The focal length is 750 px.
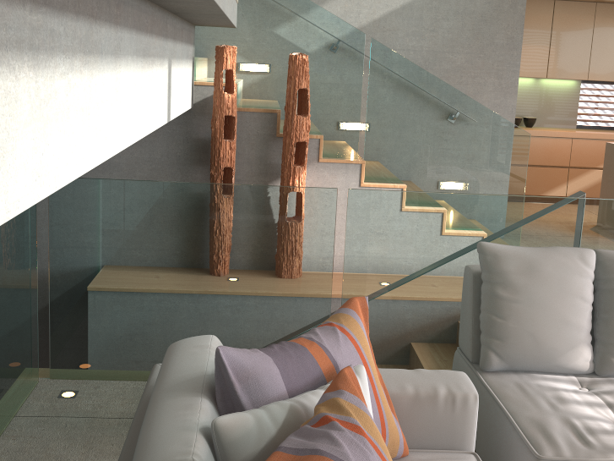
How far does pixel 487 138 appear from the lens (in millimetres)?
5629

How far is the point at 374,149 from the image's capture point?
5.60 meters

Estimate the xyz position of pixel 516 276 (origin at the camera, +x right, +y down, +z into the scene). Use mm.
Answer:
(816, 177, 2912)

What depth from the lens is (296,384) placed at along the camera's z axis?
1.88 m

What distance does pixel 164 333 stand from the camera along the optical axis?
3.60 m

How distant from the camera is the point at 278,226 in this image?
3.52 m

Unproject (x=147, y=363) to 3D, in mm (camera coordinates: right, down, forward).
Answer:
(-767, 636, 3630)

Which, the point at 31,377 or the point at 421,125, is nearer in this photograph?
the point at 31,377

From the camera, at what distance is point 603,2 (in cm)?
900

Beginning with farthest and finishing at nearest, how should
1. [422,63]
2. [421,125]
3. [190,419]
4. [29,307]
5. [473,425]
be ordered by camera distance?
[422,63]
[421,125]
[29,307]
[473,425]
[190,419]

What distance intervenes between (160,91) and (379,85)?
7.58 ft

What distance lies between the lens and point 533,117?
31.3 ft

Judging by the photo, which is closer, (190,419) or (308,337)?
(190,419)

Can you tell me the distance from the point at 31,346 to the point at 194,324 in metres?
0.74

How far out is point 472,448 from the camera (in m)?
2.35

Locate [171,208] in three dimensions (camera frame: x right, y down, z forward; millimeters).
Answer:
(-627, -103, 3469)

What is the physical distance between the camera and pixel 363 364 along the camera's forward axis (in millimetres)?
2115

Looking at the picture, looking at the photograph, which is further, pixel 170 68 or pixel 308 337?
pixel 170 68

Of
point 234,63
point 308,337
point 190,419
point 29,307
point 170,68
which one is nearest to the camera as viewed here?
point 190,419

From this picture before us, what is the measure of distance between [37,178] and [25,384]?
1991 mm

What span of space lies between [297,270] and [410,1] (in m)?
3.95

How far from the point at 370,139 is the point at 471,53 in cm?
185

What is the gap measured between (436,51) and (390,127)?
5.19 ft
